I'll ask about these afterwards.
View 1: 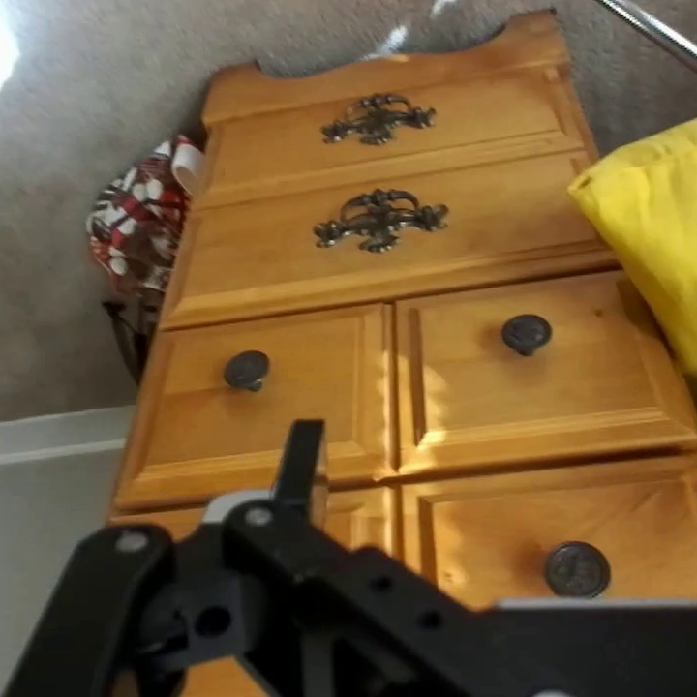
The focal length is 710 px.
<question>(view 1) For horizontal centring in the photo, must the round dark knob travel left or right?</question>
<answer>left</answer>
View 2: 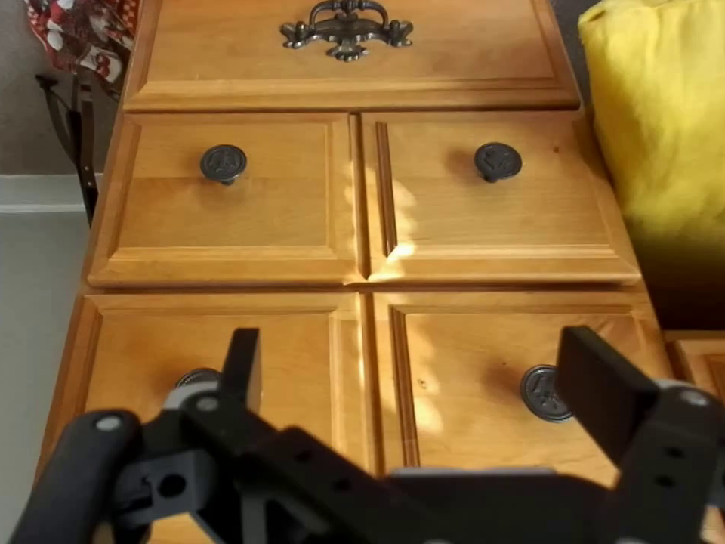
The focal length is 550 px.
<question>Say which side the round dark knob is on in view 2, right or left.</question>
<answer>left</answer>
